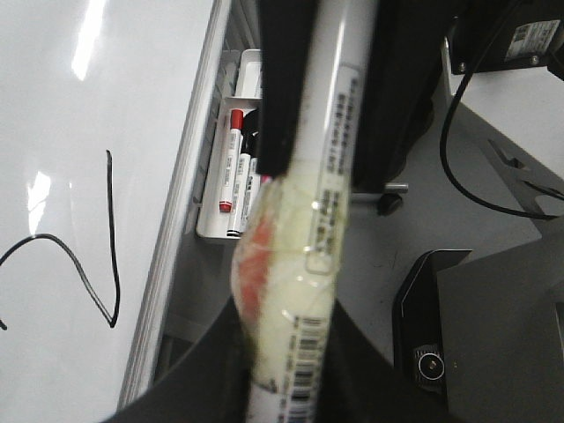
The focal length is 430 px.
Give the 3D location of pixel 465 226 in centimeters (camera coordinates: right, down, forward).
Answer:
(48.5, 8.7, 115.8)

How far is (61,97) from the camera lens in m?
0.33

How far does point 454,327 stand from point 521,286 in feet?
0.94

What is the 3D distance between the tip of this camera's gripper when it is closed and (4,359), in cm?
23.5

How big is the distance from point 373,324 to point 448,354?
0.24 m

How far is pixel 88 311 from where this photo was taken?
0.992 feet

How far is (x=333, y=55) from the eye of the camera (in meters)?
0.08

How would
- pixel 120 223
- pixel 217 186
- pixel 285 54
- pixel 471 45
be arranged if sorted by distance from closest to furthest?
pixel 285 54, pixel 120 223, pixel 471 45, pixel 217 186

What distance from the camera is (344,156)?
0.287ft

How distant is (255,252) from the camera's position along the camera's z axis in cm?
9.6

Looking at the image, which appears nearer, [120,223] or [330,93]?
[330,93]

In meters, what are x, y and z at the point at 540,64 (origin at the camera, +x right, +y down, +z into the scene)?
(0.271, -0.136, 0.461)

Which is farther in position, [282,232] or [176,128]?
[176,128]

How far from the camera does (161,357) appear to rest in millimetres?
331

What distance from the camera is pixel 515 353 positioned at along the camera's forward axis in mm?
609

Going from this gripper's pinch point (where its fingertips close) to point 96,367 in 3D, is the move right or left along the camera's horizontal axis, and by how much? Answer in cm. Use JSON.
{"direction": "left", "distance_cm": 12.5}

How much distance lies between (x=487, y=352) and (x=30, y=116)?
0.71 meters

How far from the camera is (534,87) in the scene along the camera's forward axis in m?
0.48

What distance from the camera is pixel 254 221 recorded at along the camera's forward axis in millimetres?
99

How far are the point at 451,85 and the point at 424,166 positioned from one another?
2.730 ft

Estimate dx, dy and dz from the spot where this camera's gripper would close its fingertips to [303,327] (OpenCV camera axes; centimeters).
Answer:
(0.5, -0.6, -2.7)

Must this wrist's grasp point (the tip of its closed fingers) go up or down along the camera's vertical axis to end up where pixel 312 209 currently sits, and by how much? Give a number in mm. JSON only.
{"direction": "up", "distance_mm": 30}

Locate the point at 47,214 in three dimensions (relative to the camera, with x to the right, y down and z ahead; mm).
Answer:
(-162, 14, 302)

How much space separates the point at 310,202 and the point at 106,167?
0.29 meters

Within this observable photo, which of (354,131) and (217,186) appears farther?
(217,186)

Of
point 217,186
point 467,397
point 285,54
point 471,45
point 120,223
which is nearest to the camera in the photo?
point 285,54
